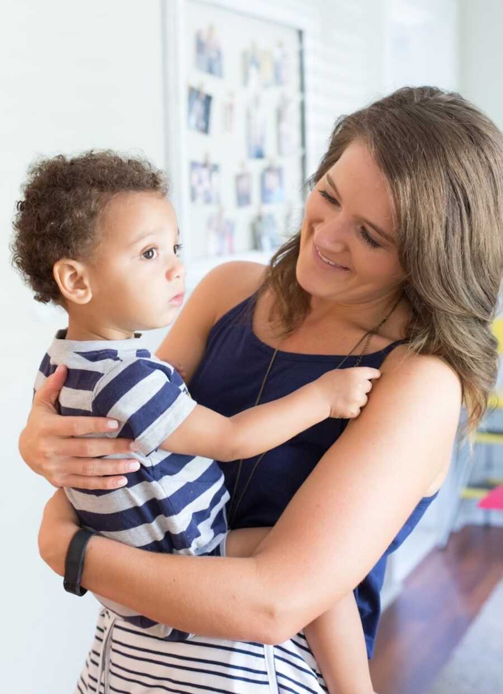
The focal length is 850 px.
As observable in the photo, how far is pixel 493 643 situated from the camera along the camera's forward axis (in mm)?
3271

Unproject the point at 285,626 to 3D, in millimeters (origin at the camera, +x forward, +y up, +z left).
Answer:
(1091, -360, -44)

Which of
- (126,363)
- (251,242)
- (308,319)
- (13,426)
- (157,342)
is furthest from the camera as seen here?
(251,242)

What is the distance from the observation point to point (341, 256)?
4.25 ft

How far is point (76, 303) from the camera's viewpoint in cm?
118

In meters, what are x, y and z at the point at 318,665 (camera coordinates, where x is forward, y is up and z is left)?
(1.27, -0.48, -0.10)

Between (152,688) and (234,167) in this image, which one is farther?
(234,167)

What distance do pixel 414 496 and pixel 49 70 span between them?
1.41 metres

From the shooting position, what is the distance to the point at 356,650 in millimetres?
1256

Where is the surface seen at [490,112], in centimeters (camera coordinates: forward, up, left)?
(457, 126, -129)

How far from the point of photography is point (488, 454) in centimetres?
470

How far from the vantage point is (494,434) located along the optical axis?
4391 mm

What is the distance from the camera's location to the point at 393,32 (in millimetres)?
3947

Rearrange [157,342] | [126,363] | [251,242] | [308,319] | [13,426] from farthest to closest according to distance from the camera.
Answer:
[251,242]
[157,342]
[13,426]
[308,319]
[126,363]

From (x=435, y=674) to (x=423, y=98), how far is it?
239 centimetres

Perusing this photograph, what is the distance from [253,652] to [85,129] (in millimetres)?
1437

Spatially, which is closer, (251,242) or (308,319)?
(308,319)

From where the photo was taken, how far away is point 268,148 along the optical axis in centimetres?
301

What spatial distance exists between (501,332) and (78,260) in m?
3.44

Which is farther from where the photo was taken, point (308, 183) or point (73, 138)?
point (73, 138)

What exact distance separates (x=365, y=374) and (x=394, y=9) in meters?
3.17

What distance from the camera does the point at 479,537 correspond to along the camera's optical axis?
14.6 ft

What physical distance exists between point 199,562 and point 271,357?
42 centimetres
